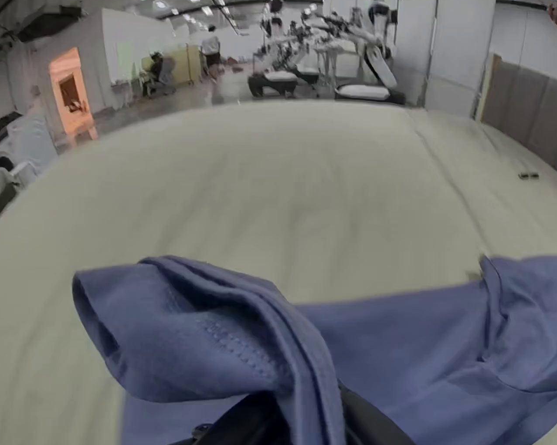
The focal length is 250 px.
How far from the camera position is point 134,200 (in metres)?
0.337

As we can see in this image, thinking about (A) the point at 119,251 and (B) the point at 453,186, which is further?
(B) the point at 453,186

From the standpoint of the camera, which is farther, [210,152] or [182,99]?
[182,99]

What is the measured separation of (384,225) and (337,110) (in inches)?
22.57

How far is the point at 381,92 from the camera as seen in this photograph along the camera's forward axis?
2.103 meters

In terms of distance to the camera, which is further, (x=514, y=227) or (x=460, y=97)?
(x=460, y=97)

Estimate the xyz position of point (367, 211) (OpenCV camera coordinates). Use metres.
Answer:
(0.102, -0.015, 0.275)

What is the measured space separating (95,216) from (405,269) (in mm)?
418

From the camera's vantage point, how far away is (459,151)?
47.1 cm

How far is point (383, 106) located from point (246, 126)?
547 mm

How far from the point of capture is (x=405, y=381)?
0.110m

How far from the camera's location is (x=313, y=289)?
0.190 metres

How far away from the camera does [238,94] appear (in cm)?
410.9

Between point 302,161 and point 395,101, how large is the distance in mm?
2352

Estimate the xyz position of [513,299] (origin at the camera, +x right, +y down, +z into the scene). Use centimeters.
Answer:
(22.1, 6.2, 15.3)

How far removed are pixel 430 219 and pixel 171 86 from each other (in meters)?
7.562

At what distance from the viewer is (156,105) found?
181.65 inches

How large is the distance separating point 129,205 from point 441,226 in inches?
16.54

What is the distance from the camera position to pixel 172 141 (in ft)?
1.830

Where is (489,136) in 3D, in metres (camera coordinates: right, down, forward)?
(0.733, -0.353, 0.645)

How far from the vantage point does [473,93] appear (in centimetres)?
183.8

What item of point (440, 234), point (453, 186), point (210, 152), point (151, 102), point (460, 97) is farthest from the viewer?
point (151, 102)

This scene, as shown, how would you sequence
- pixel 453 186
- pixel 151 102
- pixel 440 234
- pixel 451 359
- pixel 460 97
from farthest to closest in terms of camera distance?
pixel 151 102, pixel 460 97, pixel 453 186, pixel 440 234, pixel 451 359
